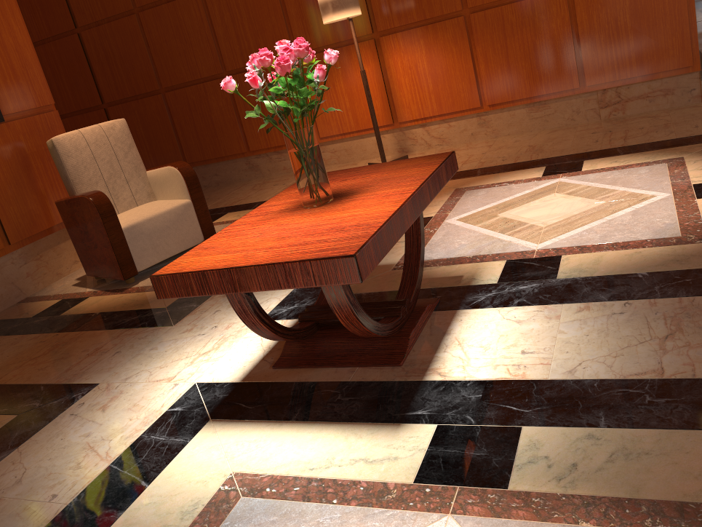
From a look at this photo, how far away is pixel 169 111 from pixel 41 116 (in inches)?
87.2

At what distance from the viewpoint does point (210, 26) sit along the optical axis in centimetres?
607

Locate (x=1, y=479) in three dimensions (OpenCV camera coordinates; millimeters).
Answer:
(-1157, 713, 2168)

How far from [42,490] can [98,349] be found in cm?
112

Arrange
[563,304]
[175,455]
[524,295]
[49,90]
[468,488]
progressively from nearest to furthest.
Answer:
[468,488]
[175,455]
[563,304]
[524,295]
[49,90]

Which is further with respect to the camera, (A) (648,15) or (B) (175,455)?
(A) (648,15)

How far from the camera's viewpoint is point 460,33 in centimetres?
523

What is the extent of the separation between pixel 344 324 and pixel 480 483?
0.70 m

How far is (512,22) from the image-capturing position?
5056mm

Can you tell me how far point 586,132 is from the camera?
4.83 meters

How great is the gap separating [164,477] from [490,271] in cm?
155

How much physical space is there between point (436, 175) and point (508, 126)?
129 inches

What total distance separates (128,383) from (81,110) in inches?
211

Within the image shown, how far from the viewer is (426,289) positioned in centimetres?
278

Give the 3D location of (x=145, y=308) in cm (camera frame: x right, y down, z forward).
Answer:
(-110, 24, 348)

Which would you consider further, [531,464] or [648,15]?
[648,15]

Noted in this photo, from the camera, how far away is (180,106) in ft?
21.4

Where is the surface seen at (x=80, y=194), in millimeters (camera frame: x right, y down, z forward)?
(-1655, -421, 3930)

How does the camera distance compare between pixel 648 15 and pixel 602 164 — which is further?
pixel 648 15

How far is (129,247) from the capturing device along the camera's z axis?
3971 mm

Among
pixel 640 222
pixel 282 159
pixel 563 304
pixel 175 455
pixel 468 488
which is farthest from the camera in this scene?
pixel 282 159

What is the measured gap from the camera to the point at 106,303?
3757mm

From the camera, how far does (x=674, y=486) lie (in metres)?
1.42
